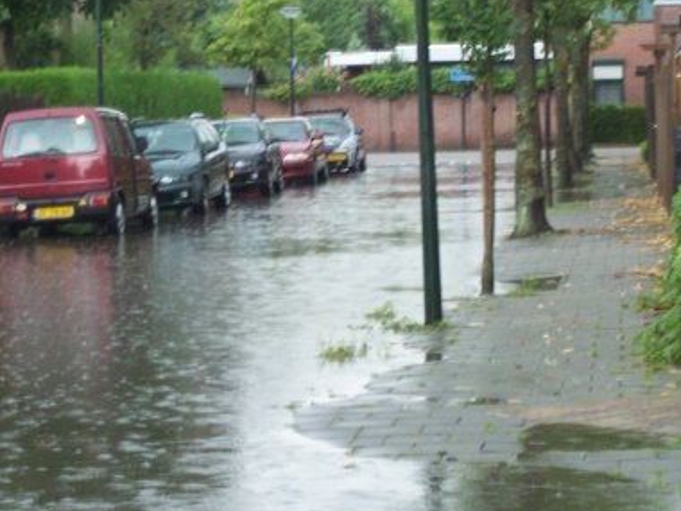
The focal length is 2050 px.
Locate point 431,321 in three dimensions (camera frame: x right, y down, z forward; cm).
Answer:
(69, 50, 1565)

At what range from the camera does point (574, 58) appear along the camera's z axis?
46.3 meters

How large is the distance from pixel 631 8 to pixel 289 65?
34.8 m

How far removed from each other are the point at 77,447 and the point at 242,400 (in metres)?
1.75

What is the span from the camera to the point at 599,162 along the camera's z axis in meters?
56.4

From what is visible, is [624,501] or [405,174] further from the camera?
[405,174]

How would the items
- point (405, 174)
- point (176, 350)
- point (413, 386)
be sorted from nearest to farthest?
point (413, 386) → point (176, 350) → point (405, 174)

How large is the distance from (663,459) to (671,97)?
684 inches

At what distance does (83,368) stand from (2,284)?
24.4 ft

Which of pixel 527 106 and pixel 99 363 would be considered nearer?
pixel 99 363

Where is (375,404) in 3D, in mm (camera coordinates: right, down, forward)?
(199, 849, 11729)

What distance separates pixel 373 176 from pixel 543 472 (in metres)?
43.7

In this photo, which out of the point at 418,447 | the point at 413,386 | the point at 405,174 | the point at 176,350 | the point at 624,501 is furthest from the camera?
the point at 405,174

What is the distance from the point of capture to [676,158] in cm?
2513

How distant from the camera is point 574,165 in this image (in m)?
46.7

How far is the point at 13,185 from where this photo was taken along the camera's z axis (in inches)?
1119

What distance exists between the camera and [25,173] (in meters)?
28.4

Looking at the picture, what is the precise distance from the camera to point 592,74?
79283 millimetres

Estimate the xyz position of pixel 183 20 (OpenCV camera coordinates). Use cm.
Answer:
(-531, -796, 6925)

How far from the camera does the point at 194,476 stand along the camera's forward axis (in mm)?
9588

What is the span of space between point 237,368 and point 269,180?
29777 mm

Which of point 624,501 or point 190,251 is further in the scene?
point 190,251

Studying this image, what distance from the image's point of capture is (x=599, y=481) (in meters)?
9.05
